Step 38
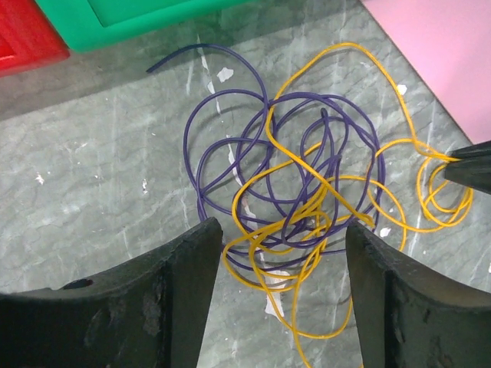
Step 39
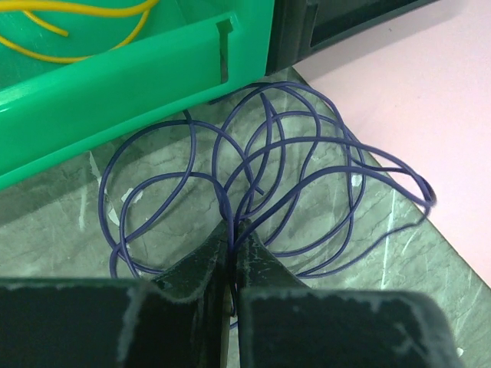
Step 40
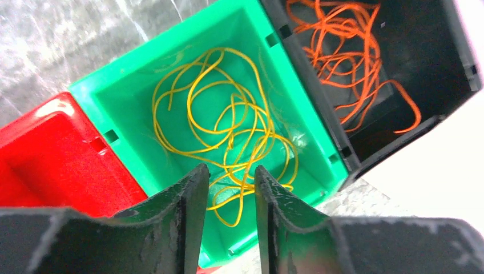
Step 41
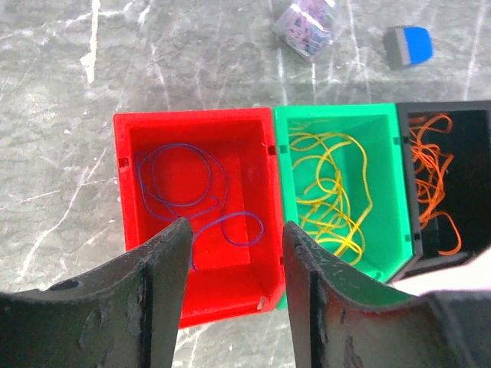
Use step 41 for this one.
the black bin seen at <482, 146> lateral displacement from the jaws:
24.5cm right.
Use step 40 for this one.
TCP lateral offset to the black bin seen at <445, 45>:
15.4cm right.
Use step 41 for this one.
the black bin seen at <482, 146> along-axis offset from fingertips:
16.8cm.
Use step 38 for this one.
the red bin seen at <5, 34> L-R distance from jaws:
9.8cm left.
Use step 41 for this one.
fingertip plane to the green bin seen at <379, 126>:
15.8cm.
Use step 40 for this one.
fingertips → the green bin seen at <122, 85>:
8.6cm.
